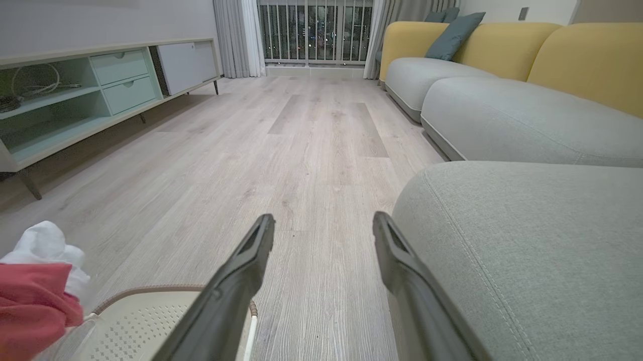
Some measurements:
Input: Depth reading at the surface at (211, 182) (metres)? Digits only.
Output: 1.124
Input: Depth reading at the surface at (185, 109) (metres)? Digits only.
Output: 2.163
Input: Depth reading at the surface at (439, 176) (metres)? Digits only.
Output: 0.466
